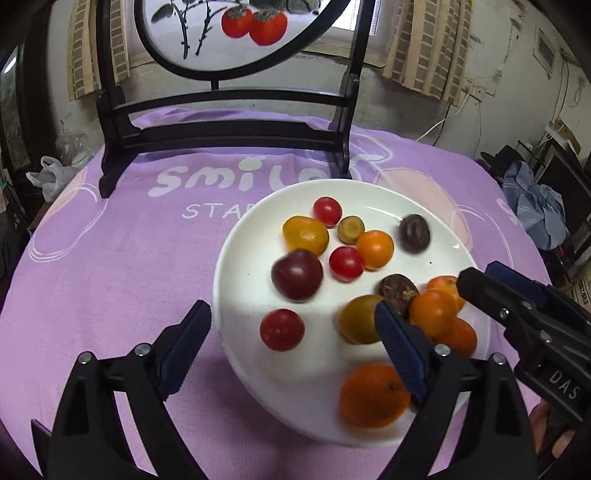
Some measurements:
Is pulling the dark red fruit at (296, 276) to the right in the photo a way to move it away from the smooth orange fruit at (434, 309)?
No.
If the smooth orange fruit at (434, 309) is handed over to where the dark red fruit at (296, 276) sits, which way does it travel in the image, left or right?
Left.
